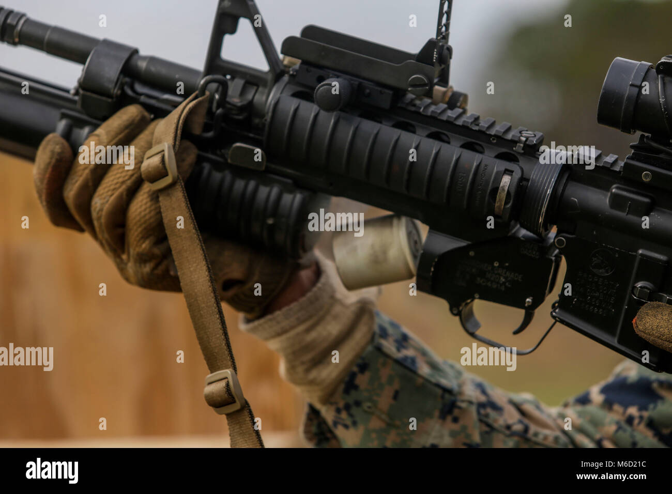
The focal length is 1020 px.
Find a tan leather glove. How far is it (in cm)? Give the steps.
Location: (141, 215)
Edges: (42, 142), (270, 299)
Span in pixels = √((270 - 42)² + (299 - 142)²) = 277 px
Physical span ≈ 18.5 cm
Distance = focal length · physical span / span in pixels = 1020 · 18.5 / 277 = 68.1 cm
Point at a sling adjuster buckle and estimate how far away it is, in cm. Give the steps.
Location: (220, 390)
Edges: (217, 371), (230, 412)
Span in pixels = √((230 - 217)² + (412 - 371)²) = 43 px
Physical span ≈ 2.6 cm
Distance = focal length · physical span / span in pixels = 1020 · 2.6 / 43 = 61.7 cm
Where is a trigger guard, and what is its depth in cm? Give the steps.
Location: (476, 325)
Edges: (459, 319), (545, 337)
Span in pixels = √((545 - 459)² + (337 - 319)²) = 88 px
Physical span ≈ 5.6 cm
Distance = focal length · physical span / span in pixels = 1020 · 5.6 / 88 = 64.9 cm
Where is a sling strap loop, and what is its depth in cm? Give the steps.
Location: (197, 274)
Edges: (165, 118), (238, 446)
Span in pixels = √((238 - 165)² + (446 - 118)²) = 336 px
Physical span ≈ 21.2 cm
Distance = focal length · physical span / span in pixels = 1020 · 21.2 / 336 = 64.4 cm
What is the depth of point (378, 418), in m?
0.73
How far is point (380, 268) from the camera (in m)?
0.68
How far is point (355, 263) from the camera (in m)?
0.69
